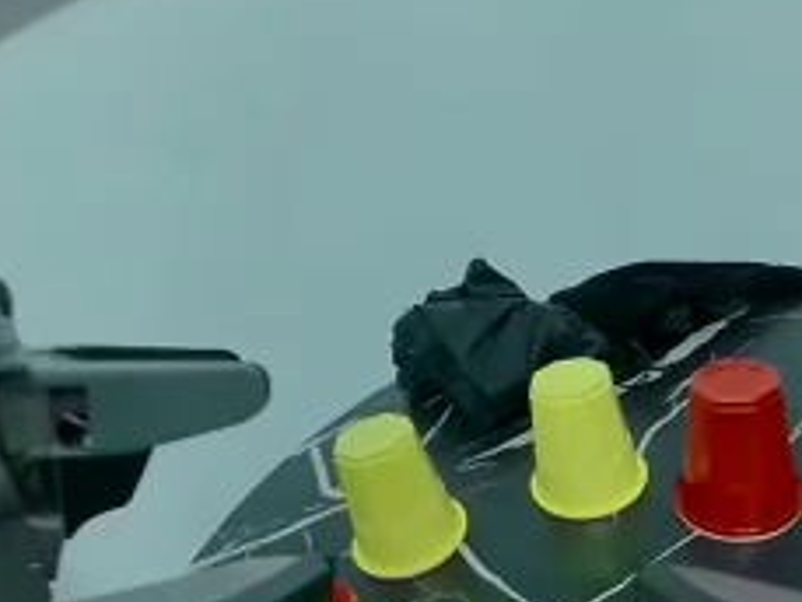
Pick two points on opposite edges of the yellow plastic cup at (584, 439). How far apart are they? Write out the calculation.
Physical size ≈ 5.5 cm
Opposite edges: (534, 439), (628, 439)
Size in pixels = 628 - 534 = 94 px
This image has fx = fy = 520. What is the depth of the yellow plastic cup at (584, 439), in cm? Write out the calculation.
Distance from the camera = focal length · physical size / size in pixels = 520 · 5.5 / 94 = 30.4 cm
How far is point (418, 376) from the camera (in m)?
0.472
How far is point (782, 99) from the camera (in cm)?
69.6
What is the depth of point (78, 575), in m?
0.864
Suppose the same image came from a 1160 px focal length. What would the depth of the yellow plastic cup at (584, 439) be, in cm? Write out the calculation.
Distance from the camera = focal length · physical size / size in pixels = 1160 · 5.5 / 94 = 67.9 cm
